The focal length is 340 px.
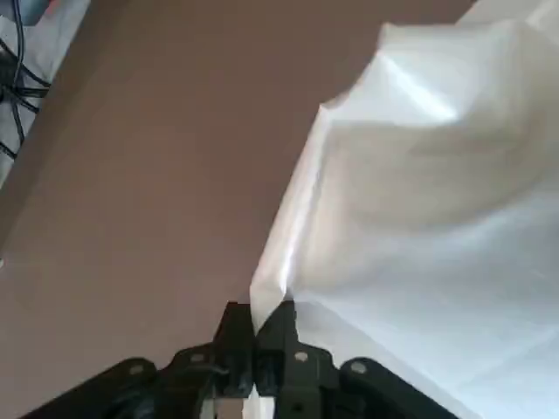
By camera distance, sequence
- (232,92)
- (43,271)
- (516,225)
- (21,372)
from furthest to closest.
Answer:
(21,372)
(43,271)
(232,92)
(516,225)

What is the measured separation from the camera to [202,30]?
189 mm

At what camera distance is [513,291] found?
0.15 m

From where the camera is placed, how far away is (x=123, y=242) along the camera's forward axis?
25.8 centimetres

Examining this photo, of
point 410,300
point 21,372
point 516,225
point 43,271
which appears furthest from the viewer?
point 21,372

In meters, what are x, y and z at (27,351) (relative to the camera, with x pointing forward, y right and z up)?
(0.369, -0.281, -0.153)

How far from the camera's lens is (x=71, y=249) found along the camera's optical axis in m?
0.29

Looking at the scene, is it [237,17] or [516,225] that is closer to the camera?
[516,225]

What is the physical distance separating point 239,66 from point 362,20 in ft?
0.22

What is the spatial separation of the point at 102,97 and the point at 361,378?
0.793ft

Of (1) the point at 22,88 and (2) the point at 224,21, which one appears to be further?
(1) the point at 22,88

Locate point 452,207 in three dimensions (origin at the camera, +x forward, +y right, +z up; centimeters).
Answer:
(15.1, 7.6, 0.3)

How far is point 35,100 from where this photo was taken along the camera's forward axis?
271 millimetres

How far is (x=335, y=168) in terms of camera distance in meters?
0.17

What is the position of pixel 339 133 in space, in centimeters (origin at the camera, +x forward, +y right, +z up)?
(16.4, 2.8, 3.9)

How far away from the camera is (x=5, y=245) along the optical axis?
1.123 ft

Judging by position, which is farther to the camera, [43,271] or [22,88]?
[43,271]

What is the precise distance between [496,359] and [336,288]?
8.1 cm

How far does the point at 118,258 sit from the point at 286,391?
0.22m

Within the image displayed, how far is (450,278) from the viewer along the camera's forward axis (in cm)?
15.7

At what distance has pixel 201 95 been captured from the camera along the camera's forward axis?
19.8cm

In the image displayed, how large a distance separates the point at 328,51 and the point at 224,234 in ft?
0.39

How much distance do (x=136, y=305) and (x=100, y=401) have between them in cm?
20.0
